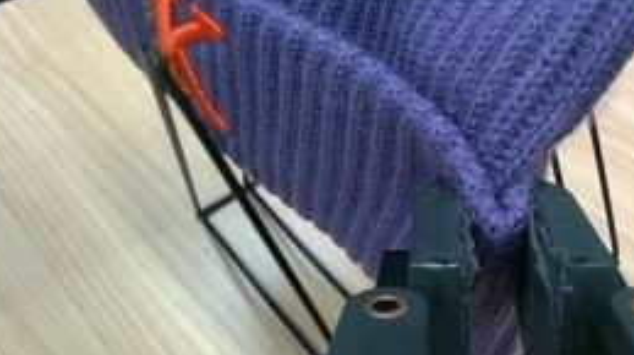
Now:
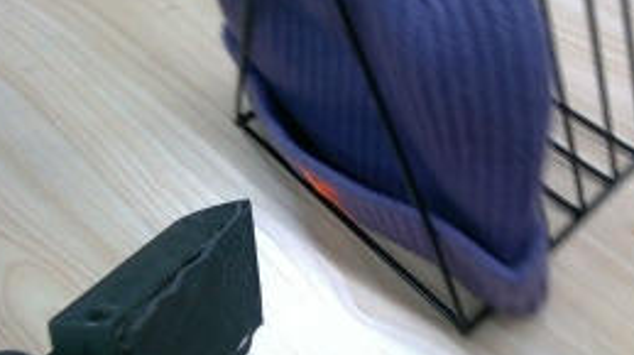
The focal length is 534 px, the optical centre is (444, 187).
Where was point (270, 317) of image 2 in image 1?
out of view
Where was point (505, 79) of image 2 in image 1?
hidden
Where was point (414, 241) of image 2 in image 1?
out of view
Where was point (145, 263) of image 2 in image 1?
on the gripper
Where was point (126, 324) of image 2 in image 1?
on the gripper
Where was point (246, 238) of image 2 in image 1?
on the gripper
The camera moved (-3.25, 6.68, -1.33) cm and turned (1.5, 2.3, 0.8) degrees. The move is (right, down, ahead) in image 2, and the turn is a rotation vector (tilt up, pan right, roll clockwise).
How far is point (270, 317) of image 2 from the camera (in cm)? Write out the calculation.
Match in image 1: out of view, so can't triangulate
Depth: about 24.7 cm
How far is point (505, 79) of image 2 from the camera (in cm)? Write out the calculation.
Match in image 1: hidden, so can't triangulate
Depth: about 17.0 cm
